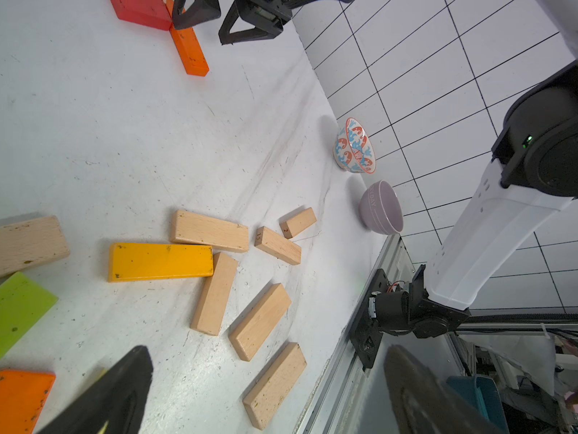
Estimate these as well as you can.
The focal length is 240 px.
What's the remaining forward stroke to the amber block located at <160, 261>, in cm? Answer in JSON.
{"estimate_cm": 11.6}

